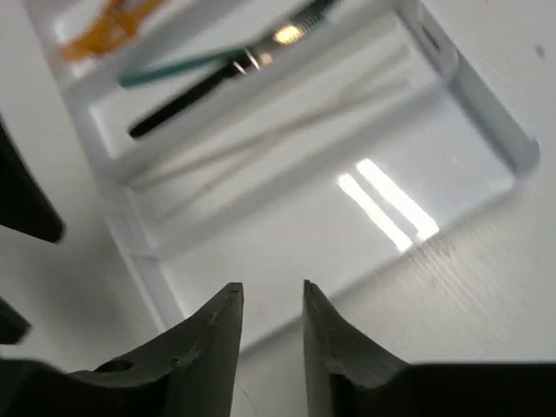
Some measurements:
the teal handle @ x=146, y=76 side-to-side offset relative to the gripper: Left 11.6 centimeters
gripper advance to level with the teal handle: 24.7 centimeters
